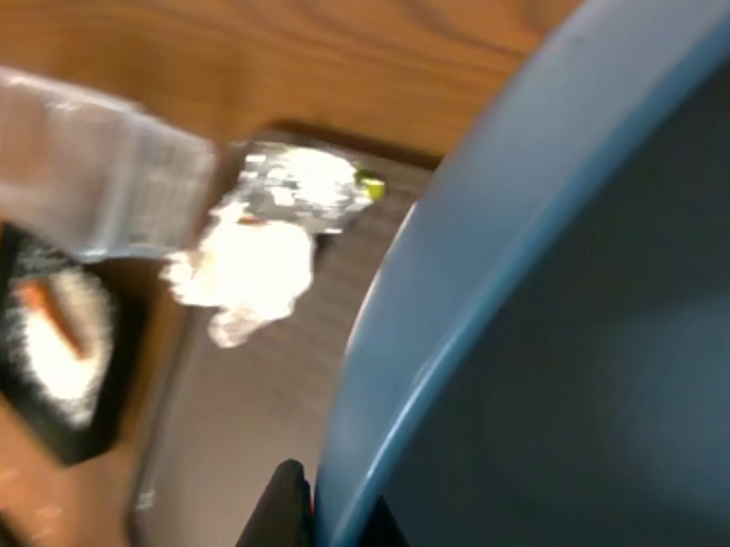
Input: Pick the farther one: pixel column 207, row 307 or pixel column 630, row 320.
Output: Pixel column 207, row 307 is further away.
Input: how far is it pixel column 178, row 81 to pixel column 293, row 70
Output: ~14.8 centimetres
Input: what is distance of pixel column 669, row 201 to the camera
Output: It's about 12.1 centimetres away.
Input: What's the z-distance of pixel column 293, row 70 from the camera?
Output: Depth: 51.1 centimetres.
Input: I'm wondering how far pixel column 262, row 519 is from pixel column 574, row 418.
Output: 8.8 centimetres or so.
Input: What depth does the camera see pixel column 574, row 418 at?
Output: 14.1 centimetres from the camera.
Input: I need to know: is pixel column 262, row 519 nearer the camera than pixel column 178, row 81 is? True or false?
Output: True
